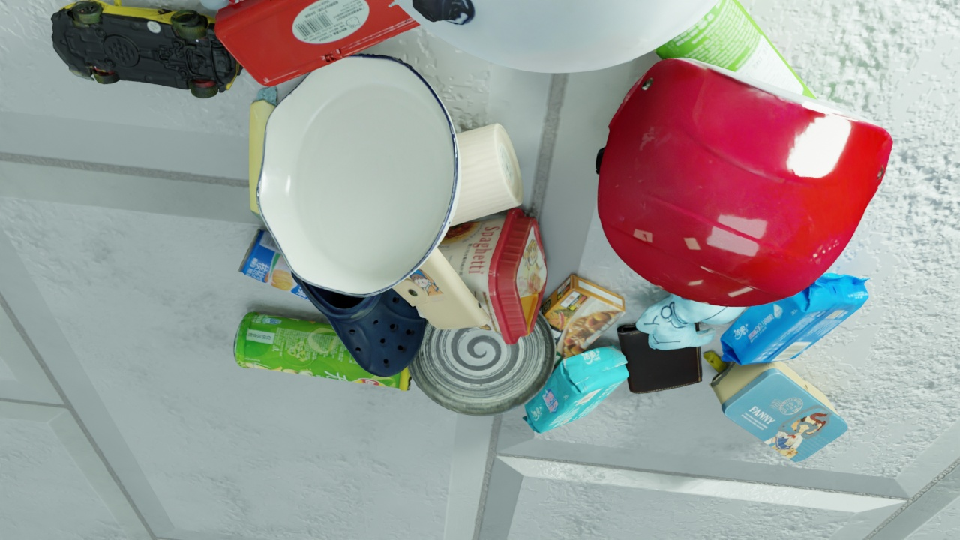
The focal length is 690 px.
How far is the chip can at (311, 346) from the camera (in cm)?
86.0
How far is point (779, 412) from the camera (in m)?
0.828
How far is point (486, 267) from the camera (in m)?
0.663
